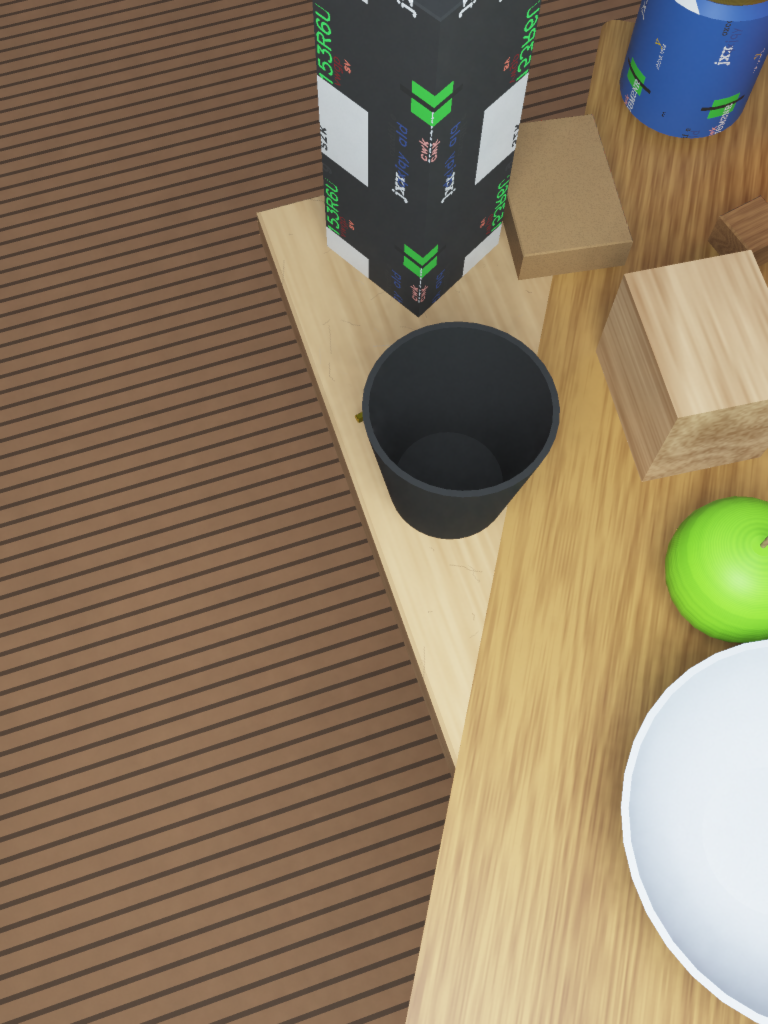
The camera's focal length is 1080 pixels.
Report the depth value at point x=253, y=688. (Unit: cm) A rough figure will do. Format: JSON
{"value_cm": 127}
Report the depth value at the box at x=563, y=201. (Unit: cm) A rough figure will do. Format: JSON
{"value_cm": 59}
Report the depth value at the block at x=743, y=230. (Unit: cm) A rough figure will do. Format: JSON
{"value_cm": 58}
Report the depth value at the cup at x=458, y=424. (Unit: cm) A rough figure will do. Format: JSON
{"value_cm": 55}
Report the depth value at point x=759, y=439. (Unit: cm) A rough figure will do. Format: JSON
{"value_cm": 53}
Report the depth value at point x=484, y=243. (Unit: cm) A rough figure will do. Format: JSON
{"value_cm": 59}
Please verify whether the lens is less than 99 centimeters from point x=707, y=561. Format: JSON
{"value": true}
